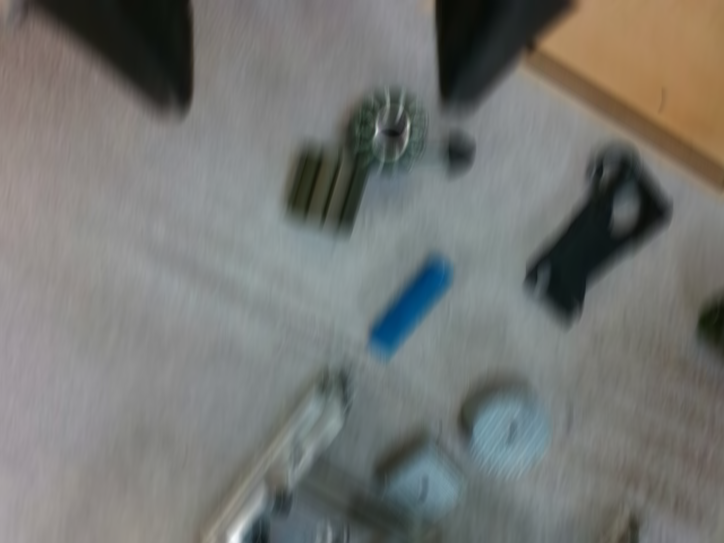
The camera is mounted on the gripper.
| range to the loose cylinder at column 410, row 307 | 41.6 centimetres |
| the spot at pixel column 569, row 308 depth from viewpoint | 42.5 centimetres |
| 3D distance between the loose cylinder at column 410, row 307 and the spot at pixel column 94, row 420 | 20.7 centimetres |
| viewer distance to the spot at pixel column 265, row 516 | 38.7 centimetres |
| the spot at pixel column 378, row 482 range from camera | 45.1 centimetres |
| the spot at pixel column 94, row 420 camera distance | 42.8 centimetres |
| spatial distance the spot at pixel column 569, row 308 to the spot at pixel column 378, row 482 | 16.6 centimetres |
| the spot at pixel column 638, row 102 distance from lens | 41.6 centimetres |
